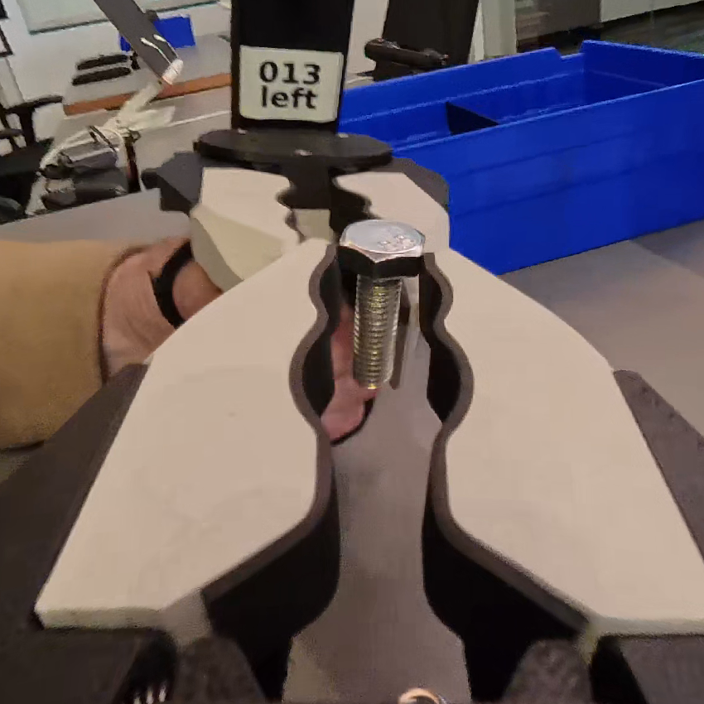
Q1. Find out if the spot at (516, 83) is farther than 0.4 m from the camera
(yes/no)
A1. Yes.

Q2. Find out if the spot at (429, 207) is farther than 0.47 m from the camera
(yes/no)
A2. No.

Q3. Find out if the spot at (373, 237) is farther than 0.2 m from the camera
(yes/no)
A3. No.

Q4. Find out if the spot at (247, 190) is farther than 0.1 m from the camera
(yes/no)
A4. Yes.

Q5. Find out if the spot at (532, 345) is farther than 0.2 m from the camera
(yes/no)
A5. No.

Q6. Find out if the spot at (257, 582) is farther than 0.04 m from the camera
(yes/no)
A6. Yes.

